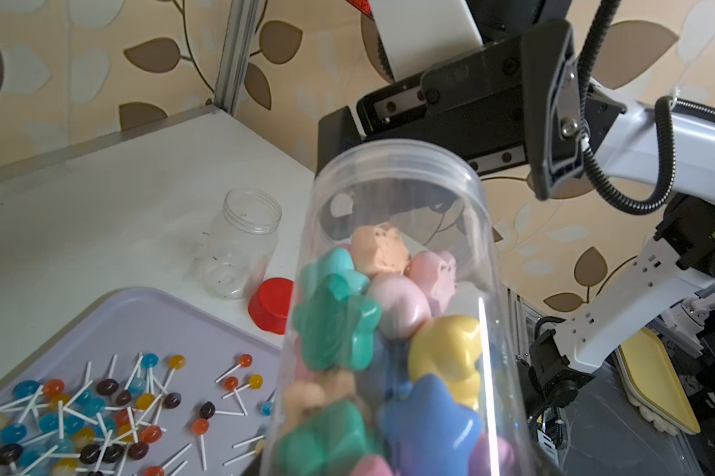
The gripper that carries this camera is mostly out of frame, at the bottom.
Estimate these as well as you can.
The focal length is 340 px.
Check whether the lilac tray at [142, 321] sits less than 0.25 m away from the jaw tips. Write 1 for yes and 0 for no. 0
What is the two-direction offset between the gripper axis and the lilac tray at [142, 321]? left 0.287 m / down 0.131 m
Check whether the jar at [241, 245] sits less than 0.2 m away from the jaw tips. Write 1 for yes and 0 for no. 0
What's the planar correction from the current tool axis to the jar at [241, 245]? left 0.187 m / down 0.068 m
